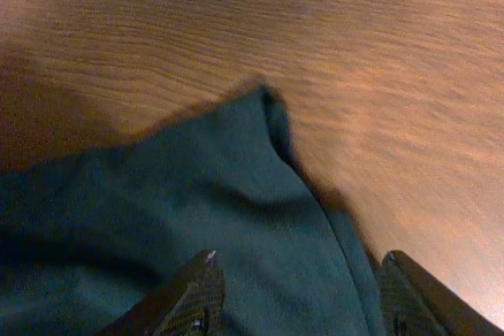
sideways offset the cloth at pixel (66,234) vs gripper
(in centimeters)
15.5 cm left

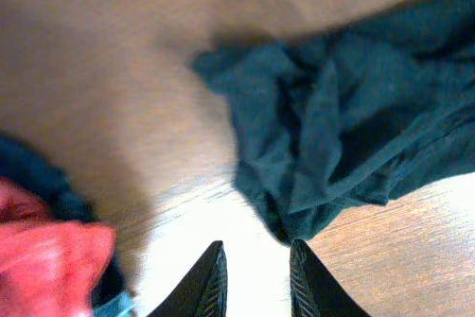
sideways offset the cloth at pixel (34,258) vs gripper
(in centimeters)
17.5 cm left

